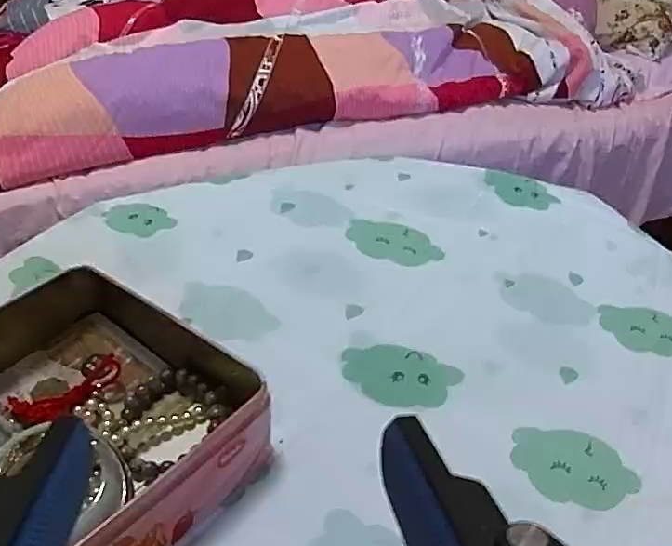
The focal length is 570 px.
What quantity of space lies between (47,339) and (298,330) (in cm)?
15.0

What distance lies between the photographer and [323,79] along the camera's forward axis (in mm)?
927

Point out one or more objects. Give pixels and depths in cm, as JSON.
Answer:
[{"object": "tin", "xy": [209, 456], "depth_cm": 21.3}]

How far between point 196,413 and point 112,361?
5.3 cm

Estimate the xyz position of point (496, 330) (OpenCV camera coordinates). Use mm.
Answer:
(97, 34, 331)

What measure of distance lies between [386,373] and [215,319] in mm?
108

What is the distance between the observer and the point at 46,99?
78.6 centimetres

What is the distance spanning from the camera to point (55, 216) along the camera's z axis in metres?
0.766

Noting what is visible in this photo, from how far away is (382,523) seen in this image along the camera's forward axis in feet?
0.769

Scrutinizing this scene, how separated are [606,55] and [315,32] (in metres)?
0.677

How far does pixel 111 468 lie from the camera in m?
0.214

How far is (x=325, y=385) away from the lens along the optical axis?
0.980 ft

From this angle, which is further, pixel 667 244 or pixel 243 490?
pixel 667 244

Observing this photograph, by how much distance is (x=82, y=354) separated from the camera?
11.89 inches

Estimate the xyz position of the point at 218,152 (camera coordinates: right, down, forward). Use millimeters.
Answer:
(-179, -189, 859)

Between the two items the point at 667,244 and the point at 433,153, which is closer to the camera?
the point at 433,153

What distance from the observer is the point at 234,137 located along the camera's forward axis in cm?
88.1

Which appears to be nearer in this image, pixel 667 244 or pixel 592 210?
pixel 592 210
